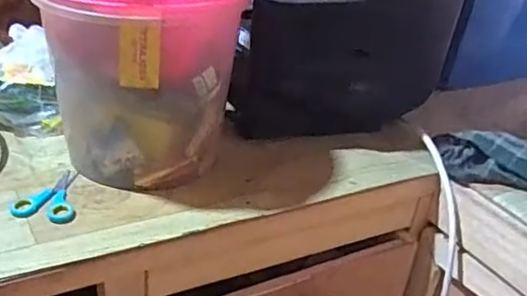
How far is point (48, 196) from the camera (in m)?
0.73
